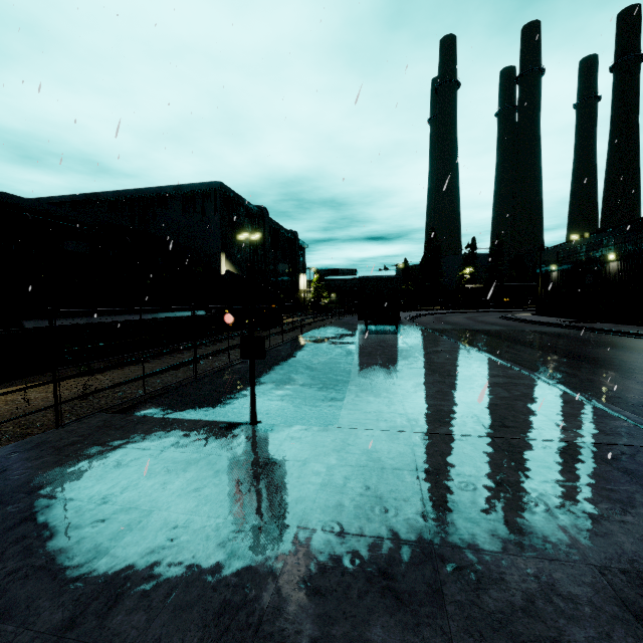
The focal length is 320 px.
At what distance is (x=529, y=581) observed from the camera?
2484 mm

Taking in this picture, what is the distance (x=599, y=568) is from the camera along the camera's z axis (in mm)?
2596

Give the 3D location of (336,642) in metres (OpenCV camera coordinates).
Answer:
(0.09, 2.06, 2.06)

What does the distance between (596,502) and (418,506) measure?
1.90 m

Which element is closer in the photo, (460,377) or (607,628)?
(607,628)

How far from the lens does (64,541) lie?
298 cm

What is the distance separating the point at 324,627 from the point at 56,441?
17.1ft

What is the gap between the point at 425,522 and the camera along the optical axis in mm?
3150

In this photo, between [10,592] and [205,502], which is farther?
[205,502]

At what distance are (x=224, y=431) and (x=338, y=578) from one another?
11.2 feet

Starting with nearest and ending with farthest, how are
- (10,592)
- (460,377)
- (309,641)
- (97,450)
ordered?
(309,641), (10,592), (97,450), (460,377)

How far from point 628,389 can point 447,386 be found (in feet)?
16.3

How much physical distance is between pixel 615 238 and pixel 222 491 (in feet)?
116

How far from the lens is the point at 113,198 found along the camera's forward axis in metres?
38.9

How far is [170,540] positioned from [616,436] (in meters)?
6.34

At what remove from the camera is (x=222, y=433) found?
211 inches

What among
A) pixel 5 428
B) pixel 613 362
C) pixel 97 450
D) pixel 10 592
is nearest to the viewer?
pixel 10 592

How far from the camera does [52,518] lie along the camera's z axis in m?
3.29

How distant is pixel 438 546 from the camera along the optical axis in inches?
112

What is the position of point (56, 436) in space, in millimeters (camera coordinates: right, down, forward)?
(-4397, 1911, 5340)

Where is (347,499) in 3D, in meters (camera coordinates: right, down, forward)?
(0.28, 1.96, 3.53)

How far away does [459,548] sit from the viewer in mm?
2826

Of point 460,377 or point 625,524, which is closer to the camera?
point 625,524
